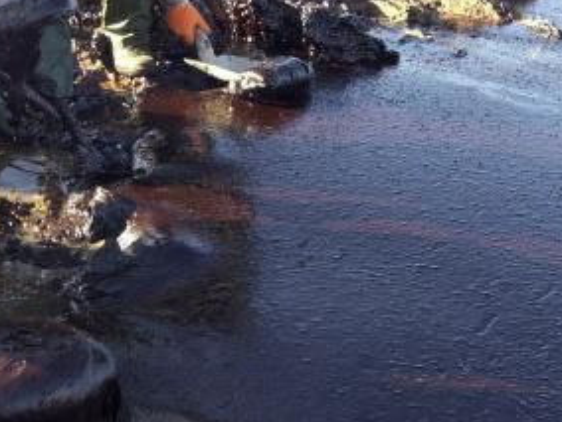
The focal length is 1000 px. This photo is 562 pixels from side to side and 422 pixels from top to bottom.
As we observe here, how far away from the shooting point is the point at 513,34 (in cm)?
596

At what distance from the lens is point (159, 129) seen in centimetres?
431

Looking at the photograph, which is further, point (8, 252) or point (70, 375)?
point (8, 252)

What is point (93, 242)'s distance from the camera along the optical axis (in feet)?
10.8

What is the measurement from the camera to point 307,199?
143 inches

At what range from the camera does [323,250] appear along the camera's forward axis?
327 centimetres

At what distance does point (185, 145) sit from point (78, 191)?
1.88 ft

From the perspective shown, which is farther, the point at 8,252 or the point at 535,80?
the point at 535,80

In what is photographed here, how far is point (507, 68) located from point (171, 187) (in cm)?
236

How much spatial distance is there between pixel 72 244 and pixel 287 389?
114 cm

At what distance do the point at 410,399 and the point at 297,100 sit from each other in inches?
93.4

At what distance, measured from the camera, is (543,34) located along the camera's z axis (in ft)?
19.6

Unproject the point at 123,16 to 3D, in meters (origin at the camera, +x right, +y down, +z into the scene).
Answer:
(-0.80, -0.99, 5.04)

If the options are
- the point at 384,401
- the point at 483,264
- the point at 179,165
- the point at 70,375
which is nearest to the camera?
the point at 70,375

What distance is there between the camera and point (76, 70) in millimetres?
4981

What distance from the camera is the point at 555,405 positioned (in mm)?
2576

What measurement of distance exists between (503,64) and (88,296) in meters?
3.18

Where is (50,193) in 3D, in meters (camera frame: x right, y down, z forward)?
(-0.89, -0.07, 3.80)

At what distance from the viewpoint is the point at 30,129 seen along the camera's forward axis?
168 inches

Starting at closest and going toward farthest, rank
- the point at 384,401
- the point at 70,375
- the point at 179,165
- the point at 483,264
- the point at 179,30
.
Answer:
the point at 70,375 < the point at 384,401 < the point at 483,264 < the point at 179,165 < the point at 179,30

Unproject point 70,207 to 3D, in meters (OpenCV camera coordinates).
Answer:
(-0.75, -0.01, 3.50)

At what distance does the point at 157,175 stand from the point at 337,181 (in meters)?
0.68

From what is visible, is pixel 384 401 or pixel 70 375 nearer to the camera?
pixel 70 375
